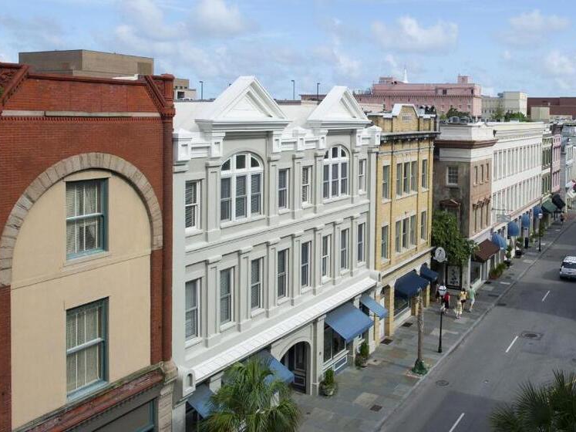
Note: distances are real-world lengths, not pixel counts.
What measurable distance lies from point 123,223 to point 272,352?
1028 cm

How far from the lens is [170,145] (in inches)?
796

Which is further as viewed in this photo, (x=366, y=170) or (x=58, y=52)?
(x=366, y=170)

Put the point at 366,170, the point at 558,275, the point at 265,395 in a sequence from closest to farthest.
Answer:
1. the point at 265,395
2. the point at 366,170
3. the point at 558,275

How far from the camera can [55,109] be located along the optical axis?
16388 millimetres

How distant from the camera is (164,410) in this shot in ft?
68.1

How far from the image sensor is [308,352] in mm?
30178

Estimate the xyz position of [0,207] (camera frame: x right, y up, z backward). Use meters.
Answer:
(-6.30, 0.19, -15.19)

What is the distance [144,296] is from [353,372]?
52.2ft

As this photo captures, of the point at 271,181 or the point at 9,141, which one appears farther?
the point at 271,181

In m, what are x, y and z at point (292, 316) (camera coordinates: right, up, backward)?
(0.19, -4.10, -28.30)

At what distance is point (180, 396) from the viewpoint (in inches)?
828

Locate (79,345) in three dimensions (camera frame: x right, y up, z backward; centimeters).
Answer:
(-538, -333, -1786)

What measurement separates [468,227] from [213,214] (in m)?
29.3

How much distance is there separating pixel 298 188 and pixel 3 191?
1435 cm

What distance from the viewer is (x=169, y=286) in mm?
20573

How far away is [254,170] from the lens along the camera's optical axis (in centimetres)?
2524

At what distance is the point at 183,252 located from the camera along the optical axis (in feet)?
70.5

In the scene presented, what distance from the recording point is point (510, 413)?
16.5m

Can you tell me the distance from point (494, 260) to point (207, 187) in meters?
38.8

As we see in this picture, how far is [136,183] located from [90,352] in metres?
4.67

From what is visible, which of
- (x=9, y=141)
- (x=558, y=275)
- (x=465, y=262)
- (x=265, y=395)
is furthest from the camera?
(x=558, y=275)

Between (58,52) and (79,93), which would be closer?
(79,93)
